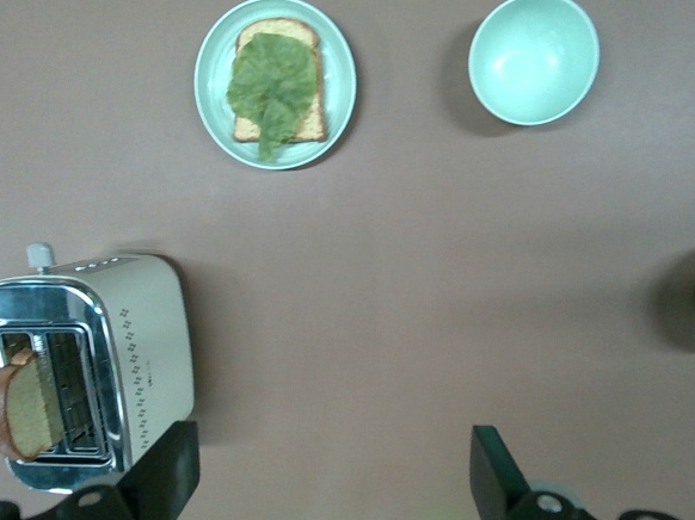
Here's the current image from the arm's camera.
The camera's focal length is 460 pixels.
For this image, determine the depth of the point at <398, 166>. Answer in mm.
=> about 589 millimeters
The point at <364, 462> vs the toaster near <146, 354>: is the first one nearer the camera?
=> no
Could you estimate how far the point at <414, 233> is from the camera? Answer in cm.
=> about 60 centimeters
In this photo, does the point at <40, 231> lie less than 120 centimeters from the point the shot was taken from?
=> yes
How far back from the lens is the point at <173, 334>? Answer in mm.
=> about 609 millimeters
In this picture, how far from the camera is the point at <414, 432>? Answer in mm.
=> about 642 millimeters
